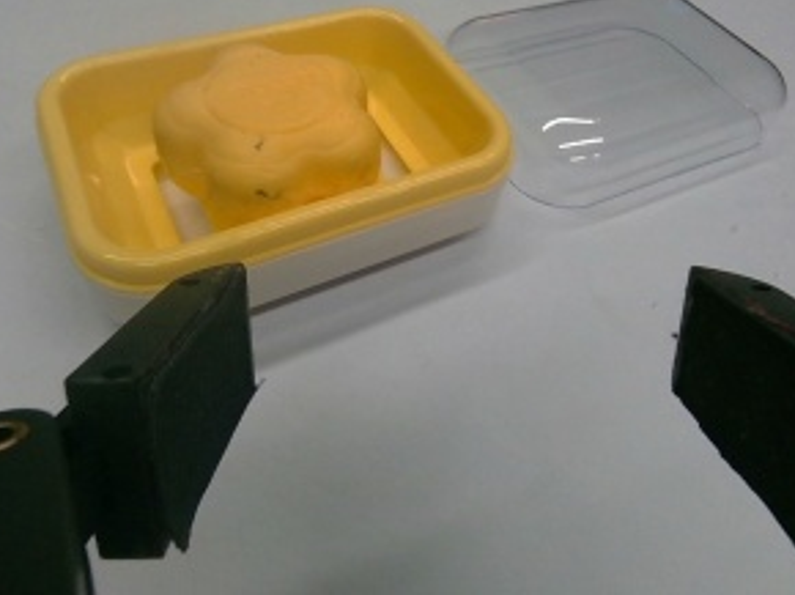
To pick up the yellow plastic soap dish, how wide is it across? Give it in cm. 12.7 cm
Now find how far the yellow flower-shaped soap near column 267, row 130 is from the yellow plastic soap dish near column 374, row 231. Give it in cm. 4.0 cm
